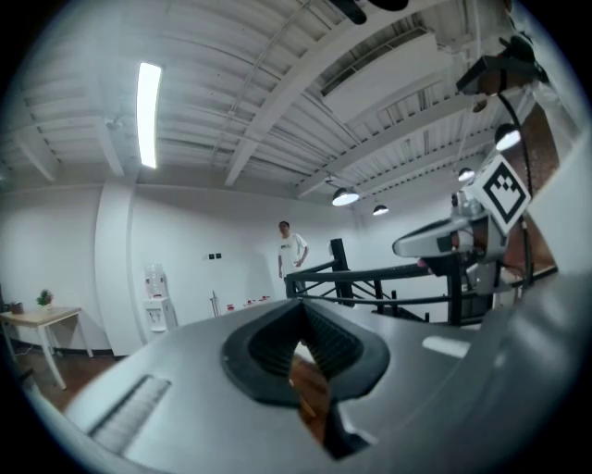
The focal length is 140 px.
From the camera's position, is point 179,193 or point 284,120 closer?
point 284,120

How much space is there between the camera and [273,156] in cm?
220.5

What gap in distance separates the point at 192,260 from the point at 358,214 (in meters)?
6.229

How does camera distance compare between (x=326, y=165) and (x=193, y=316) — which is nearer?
(x=193, y=316)

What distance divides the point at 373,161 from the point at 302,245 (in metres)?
2.559

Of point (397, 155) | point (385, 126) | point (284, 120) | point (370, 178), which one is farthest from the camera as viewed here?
point (370, 178)

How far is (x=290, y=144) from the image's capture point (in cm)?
197.1

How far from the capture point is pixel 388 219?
16.415 feet

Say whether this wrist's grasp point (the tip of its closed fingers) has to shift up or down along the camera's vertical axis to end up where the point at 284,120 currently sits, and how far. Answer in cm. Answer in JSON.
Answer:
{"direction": "up", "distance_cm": 155.5}

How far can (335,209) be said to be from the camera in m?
4.815

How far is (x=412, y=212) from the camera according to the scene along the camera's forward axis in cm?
429.1

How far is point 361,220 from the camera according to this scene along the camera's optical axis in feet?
19.358

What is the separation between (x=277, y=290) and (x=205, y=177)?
2.463m

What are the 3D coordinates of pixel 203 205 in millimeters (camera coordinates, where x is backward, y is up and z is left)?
(-2006, 485, 1485)

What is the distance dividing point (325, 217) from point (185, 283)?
3.875 metres

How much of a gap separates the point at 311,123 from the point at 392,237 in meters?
5.213

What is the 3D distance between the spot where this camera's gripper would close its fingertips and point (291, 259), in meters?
2.311

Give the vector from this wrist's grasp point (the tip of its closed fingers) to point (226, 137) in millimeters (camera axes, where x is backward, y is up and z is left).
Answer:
(-1445, 1401, 950)

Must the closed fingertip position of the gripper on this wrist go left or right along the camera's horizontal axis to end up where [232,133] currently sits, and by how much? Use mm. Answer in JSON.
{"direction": "left", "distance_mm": 647}

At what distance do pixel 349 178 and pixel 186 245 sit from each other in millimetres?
3918

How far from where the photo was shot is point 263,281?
96.72 inches

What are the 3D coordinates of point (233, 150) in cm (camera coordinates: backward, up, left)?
(-184.0, 131.4, 94.5)

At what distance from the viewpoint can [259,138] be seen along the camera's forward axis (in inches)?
56.69

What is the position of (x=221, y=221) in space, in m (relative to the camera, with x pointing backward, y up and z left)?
(-2.174, 0.235, 1.236)

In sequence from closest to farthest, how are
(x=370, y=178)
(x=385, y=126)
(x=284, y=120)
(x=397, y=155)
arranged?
(x=284, y=120)
(x=385, y=126)
(x=397, y=155)
(x=370, y=178)

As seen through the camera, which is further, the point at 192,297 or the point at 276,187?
the point at 276,187

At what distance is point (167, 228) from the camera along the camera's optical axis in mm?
1585
